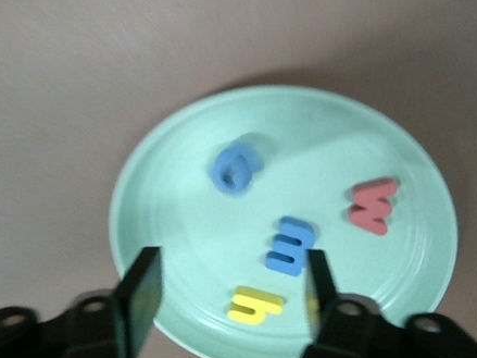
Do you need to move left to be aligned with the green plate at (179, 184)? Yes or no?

Yes.

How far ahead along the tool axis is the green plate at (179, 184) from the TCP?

97 millimetres.

